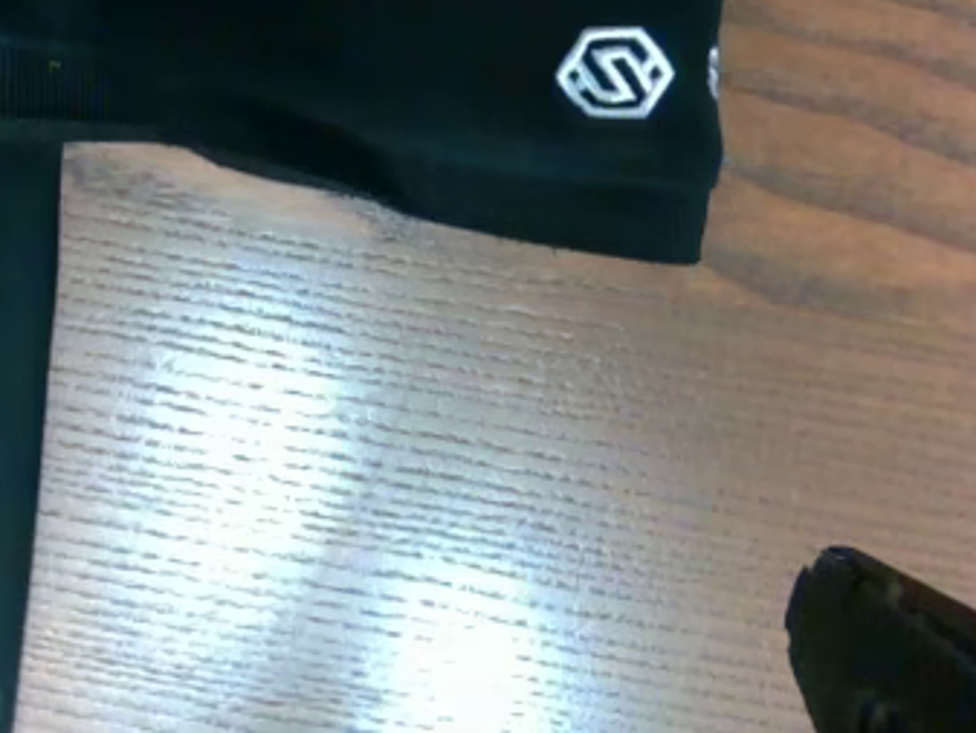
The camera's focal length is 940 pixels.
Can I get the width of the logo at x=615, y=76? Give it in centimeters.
1.7 cm
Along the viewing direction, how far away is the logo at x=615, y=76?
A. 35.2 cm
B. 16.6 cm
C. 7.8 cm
B
